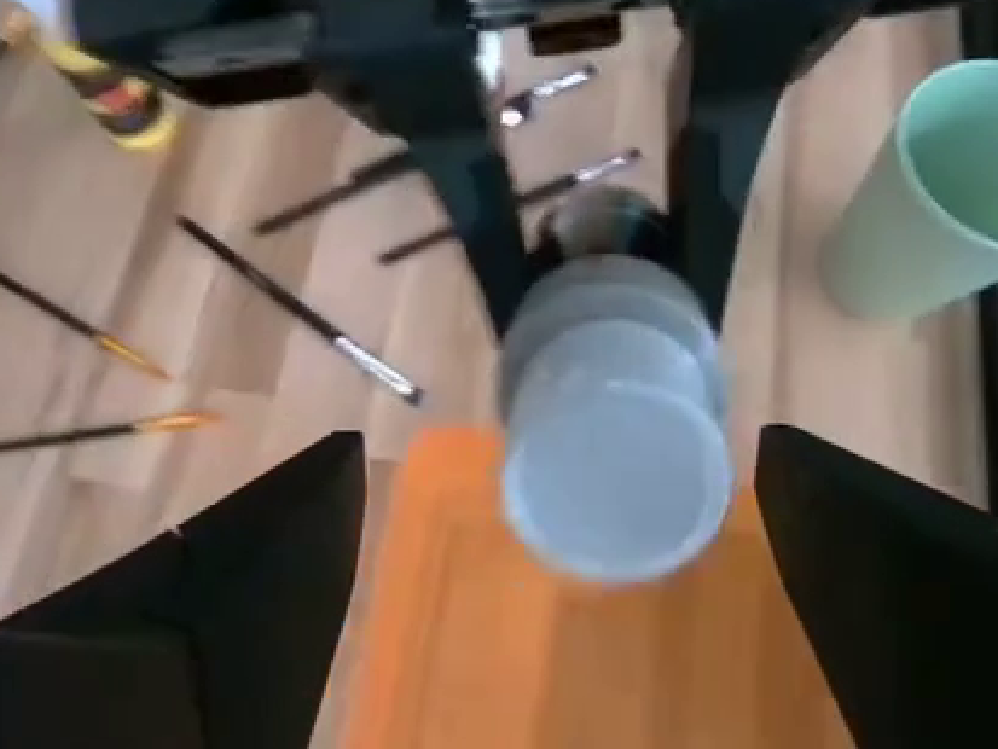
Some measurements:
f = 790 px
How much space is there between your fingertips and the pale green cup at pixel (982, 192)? 0.30 meters
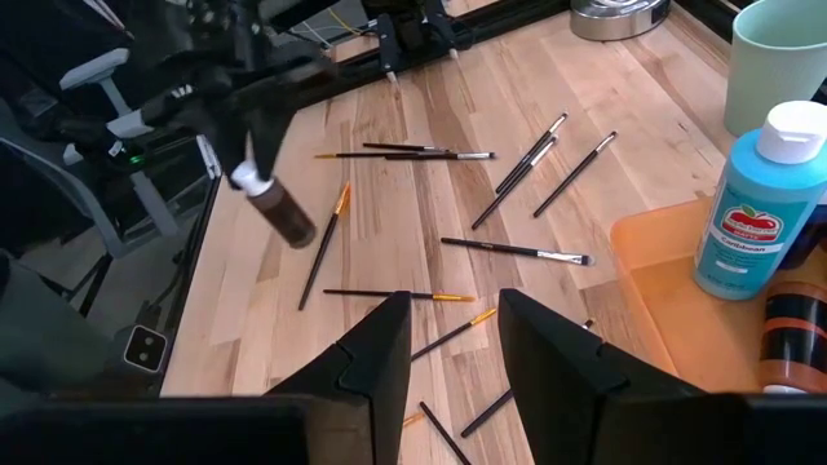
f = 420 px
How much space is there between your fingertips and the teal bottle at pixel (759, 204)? 0.23 meters
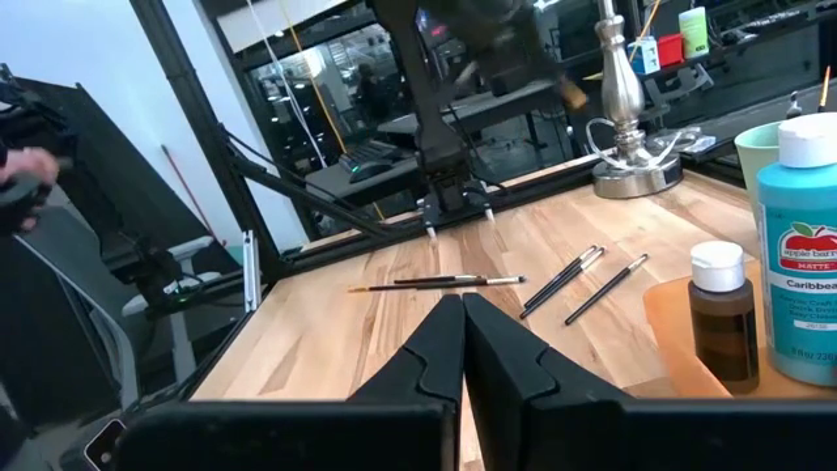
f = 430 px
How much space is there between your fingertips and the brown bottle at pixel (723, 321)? 0.22 meters
